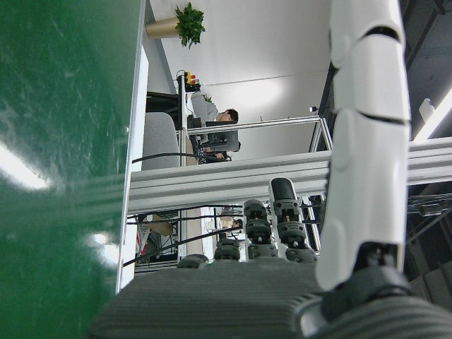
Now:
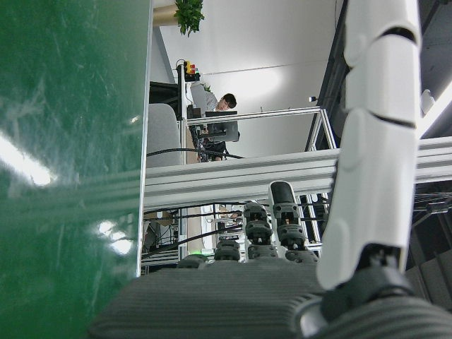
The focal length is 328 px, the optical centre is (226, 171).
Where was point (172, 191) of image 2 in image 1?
[165, 197]
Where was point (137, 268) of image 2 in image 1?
[124, 272]
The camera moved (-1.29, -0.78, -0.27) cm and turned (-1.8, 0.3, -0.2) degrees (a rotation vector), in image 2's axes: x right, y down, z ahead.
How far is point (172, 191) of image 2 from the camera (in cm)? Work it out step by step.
Match in image 1: (165, 197)
Lens distortion: small
With the camera's turn undone = (165, 197) rotated by (1.8, -0.3, 0.2) degrees = (163, 186)
Disparity in x = 163 - 172 = -9 px, too small to triangulate
Depth by eye ≈ 50.5 cm
